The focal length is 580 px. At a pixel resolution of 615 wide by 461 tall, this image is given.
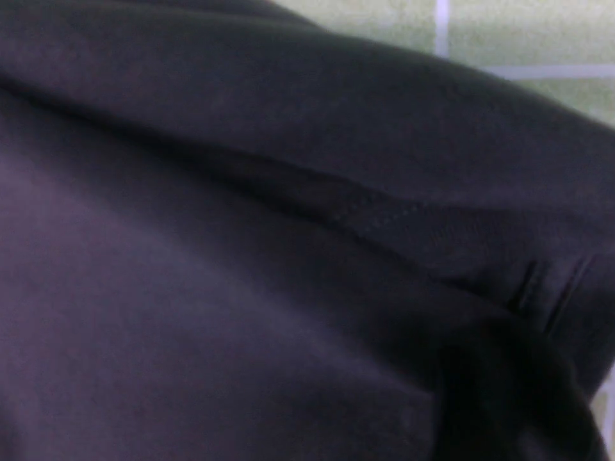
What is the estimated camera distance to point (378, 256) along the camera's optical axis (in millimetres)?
131

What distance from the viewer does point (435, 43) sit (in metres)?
0.120

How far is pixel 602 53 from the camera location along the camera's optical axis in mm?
116

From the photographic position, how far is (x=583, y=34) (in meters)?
0.116

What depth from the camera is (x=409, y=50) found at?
11.9 cm

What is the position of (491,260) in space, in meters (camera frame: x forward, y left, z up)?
(0.127, -0.041, -0.007)

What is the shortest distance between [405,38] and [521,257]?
0.053m

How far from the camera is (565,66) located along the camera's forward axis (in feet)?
0.388

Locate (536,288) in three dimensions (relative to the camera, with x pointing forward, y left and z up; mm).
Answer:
(127, -51, -13)

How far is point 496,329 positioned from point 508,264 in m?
0.015

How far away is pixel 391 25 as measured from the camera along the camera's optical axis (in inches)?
4.73

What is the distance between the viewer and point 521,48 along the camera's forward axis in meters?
0.118

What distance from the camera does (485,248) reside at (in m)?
0.126

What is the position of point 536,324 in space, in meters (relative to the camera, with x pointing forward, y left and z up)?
(0.129, -0.052, -0.021)
